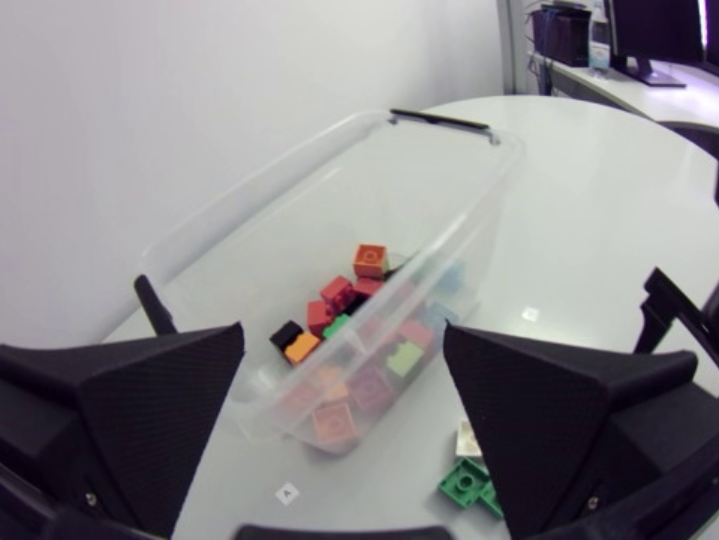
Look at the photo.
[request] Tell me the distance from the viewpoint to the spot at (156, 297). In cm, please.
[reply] 18.2 centimetres.
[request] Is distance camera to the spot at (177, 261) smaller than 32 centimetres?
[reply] Yes.
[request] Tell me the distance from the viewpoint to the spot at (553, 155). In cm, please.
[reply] 52.6 centimetres.
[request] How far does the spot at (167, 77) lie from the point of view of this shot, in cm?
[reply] 36.9 centimetres.
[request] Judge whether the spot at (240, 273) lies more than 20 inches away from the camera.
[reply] No.
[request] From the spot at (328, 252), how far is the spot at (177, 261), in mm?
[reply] 161 millimetres.
